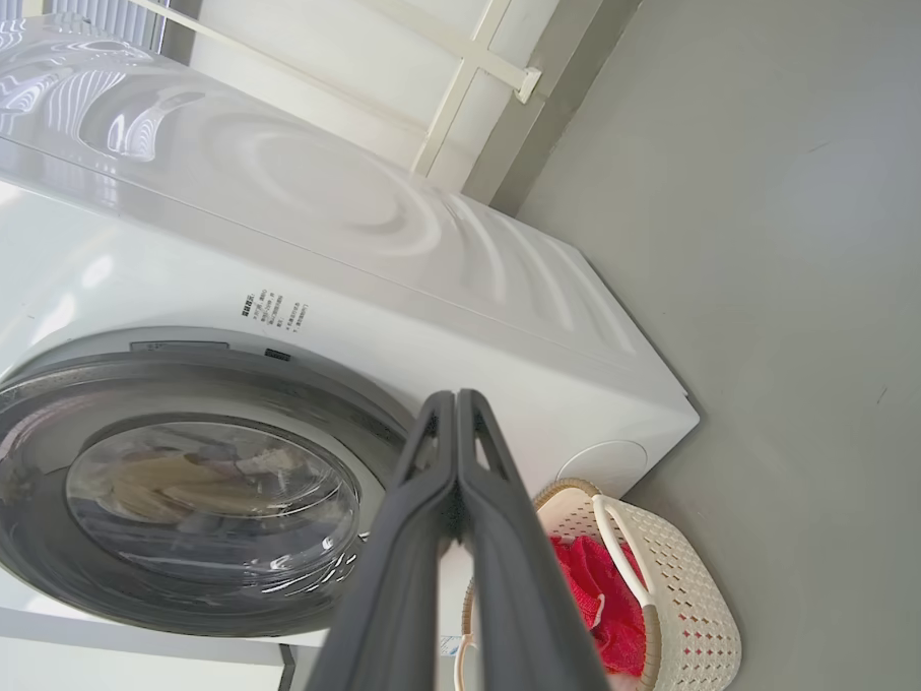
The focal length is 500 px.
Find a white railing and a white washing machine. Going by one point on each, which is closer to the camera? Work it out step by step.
White railing: pixel (469, 47), depth ≈ 111.1 cm
White washing machine: pixel (149, 303), depth ≈ 38.5 cm
Compare the depths: 38.5 < 111.1
Closer: white washing machine
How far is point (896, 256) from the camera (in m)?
0.415
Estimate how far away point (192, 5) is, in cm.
106.0
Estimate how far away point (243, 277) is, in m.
0.380
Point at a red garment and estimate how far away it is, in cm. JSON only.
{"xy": [600, 592], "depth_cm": 47.6}
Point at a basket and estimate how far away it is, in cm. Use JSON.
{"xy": [691, 631], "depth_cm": 38.5}
